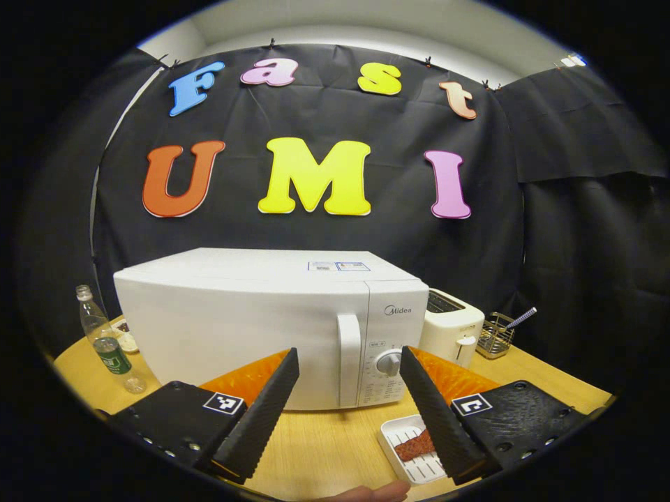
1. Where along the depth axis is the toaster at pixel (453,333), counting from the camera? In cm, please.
27.5cm
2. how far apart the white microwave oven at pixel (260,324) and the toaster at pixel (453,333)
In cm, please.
26.4cm
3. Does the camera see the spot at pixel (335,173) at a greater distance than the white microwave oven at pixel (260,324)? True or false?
true
